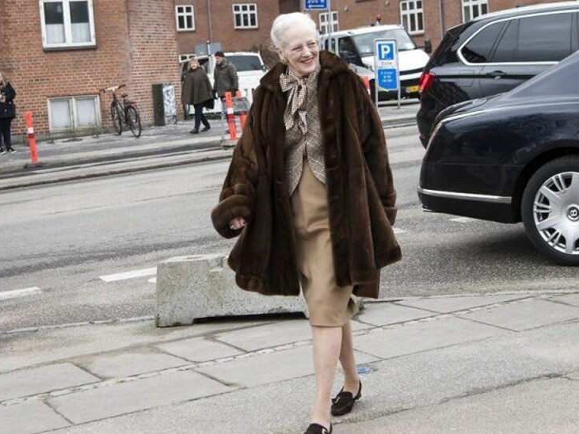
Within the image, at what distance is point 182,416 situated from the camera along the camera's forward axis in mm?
5421

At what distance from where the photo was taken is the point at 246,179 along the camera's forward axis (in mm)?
5001

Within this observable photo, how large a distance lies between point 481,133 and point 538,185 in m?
0.64

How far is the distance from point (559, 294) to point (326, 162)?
2969mm

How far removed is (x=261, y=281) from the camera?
5.04 m

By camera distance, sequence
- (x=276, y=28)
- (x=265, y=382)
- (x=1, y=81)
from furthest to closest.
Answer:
1. (x=1, y=81)
2. (x=265, y=382)
3. (x=276, y=28)

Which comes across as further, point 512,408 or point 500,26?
point 500,26

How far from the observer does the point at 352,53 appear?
3430 cm

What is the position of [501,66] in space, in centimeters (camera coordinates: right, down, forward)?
(236, -167, 1304)

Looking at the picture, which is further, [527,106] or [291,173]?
[527,106]

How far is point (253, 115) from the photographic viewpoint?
5.08m

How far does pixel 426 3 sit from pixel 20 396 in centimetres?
5132

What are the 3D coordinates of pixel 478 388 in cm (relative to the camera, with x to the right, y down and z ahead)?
(89, 81, 552)

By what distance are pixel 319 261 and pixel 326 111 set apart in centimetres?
64

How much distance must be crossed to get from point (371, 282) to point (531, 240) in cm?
385

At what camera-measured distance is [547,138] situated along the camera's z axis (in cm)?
843

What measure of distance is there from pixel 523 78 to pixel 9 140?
53.9 feet

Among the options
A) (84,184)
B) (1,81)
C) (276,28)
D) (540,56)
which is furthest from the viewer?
(1,81)

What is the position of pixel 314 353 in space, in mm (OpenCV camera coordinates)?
(109, 589, 5054)

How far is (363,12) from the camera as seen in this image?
60200mm

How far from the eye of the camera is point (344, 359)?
5.37 meters

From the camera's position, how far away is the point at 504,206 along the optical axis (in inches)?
341

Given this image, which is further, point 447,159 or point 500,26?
point 500,26
